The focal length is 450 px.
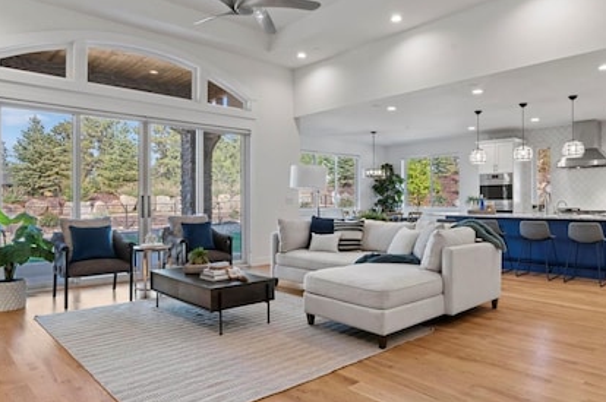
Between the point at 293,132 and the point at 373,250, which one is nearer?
the point at 373,250

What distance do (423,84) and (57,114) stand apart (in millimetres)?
4691

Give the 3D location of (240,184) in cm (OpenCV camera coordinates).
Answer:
(-102, -27, 759)

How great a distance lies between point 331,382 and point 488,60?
4.13m

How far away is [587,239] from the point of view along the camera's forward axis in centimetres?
565

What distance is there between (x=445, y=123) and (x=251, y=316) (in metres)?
6.13

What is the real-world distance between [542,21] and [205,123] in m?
4.77

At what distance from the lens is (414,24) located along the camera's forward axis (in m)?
5.84

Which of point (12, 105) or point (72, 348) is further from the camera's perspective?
point (12, 105)

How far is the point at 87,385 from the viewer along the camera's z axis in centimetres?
281

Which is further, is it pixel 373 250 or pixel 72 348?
pixel 373 250

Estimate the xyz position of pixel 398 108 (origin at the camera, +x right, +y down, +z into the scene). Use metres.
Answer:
(1.60, -1.52, 7.25)

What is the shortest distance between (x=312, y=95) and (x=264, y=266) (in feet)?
9.94

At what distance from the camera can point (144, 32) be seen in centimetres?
645

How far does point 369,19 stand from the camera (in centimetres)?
582

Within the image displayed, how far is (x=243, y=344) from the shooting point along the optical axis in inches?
137

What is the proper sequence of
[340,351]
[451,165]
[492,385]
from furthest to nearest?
[451,165] > [340,351] > [492,385]

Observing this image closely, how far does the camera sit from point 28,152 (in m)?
5.63

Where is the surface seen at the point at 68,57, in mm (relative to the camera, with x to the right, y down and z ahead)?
(-2959, -1822, 5898)

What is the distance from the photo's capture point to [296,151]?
26.7 ft

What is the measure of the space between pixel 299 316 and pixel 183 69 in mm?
4467

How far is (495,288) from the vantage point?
4.35m

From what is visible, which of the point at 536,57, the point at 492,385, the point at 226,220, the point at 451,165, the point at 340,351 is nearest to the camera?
the point at 492,385
